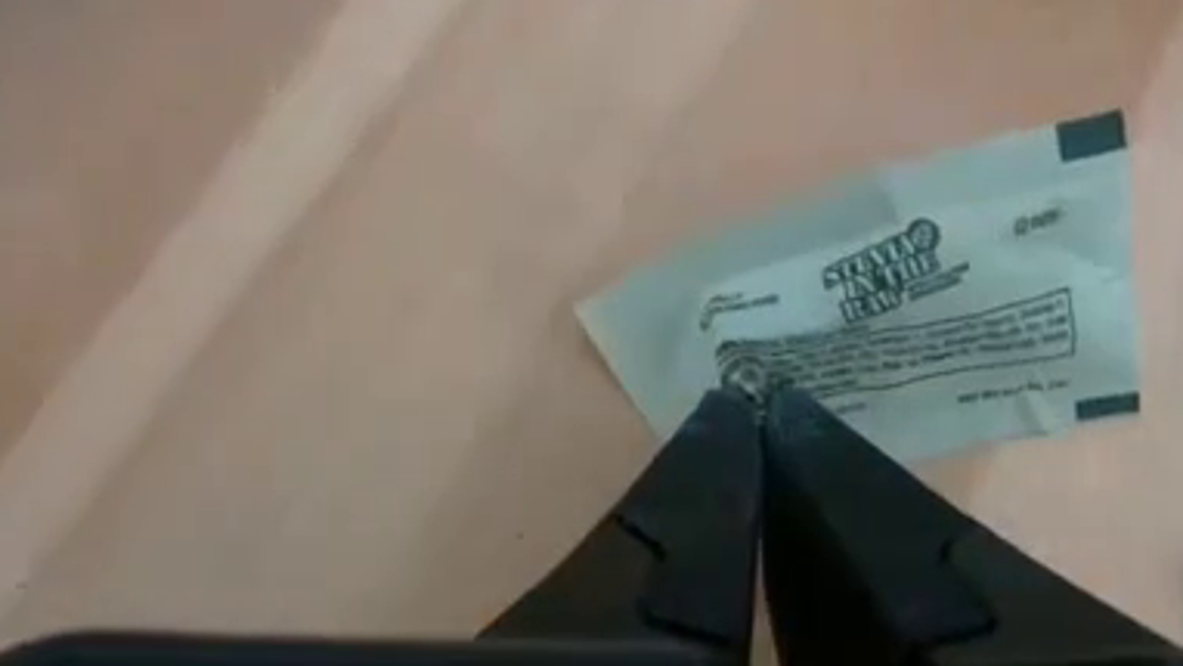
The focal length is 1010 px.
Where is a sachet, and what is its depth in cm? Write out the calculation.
Location: (902, 320)
Opposite edges: (616, 379), (1132, 260)
Size in the image = sqrt((1132 - 616)**2 + (379 - 260)**2) = 530 px
Actual size ~ 6.2 cm
Distance from the camera = focal length * actual size / size in the image = 1010 * 6.2 / 530 = 11.8 cm
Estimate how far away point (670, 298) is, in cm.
11.5
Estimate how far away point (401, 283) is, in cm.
11.5
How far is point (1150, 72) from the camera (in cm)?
12.5
